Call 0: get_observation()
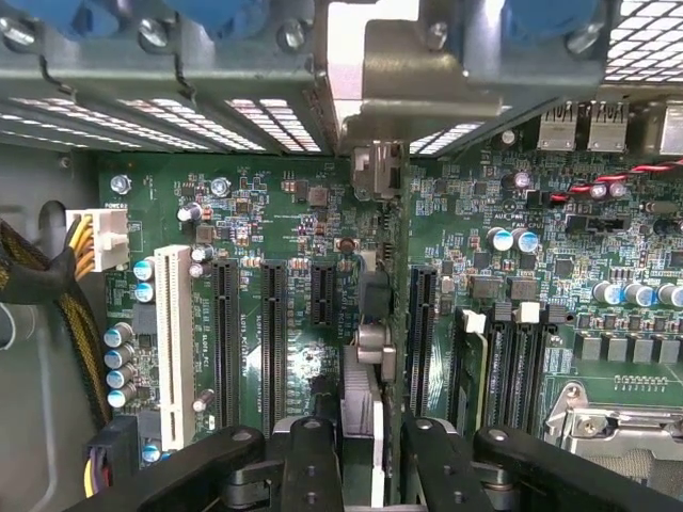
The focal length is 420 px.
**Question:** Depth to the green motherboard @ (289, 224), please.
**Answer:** About 173 mm

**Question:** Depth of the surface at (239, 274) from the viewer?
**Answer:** About 177 mm

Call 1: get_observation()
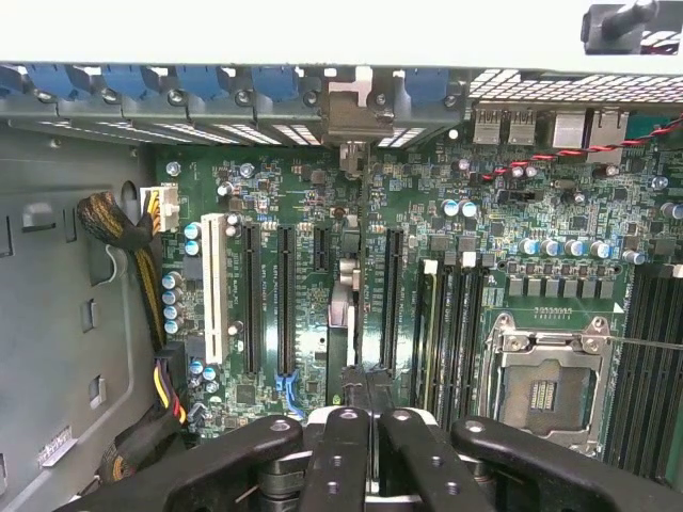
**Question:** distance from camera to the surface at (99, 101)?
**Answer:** About 125 mm

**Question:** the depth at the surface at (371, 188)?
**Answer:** About 236 mm

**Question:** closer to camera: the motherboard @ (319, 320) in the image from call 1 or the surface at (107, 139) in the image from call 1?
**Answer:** The surface at (107, 139) in the image from call 1

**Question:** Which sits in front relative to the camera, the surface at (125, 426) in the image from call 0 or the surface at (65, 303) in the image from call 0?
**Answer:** The surface at (65, 303) in the image from call 0

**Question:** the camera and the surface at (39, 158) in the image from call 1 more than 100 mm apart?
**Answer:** Yep

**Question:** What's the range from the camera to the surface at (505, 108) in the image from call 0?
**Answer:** About 75 mm

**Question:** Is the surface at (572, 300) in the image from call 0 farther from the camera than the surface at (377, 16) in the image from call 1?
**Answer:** Yep

